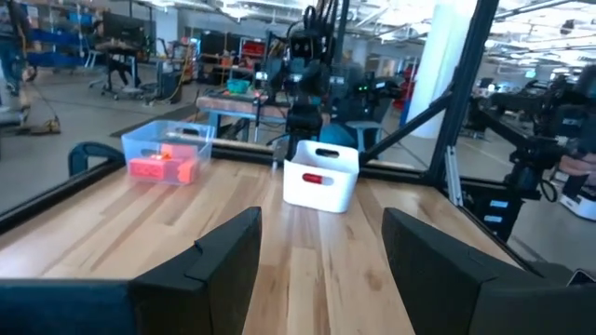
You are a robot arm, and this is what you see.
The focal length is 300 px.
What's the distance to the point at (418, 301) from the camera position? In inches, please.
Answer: 3.3 inches
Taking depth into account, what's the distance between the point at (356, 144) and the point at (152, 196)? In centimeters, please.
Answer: 48.2 centimeters
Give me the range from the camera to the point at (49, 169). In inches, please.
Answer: 90.0 inches
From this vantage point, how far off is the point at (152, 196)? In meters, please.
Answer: 0.529 meters
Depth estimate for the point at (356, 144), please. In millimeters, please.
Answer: 769 millimeters
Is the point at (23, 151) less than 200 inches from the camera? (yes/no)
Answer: Yes
